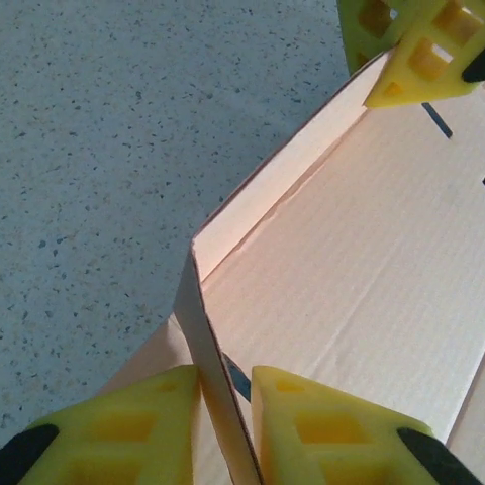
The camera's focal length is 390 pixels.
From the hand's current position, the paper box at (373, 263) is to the right.
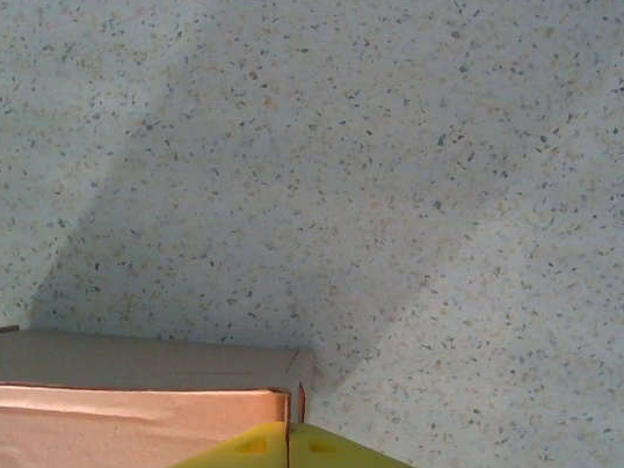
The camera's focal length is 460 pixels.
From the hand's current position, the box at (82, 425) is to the left.
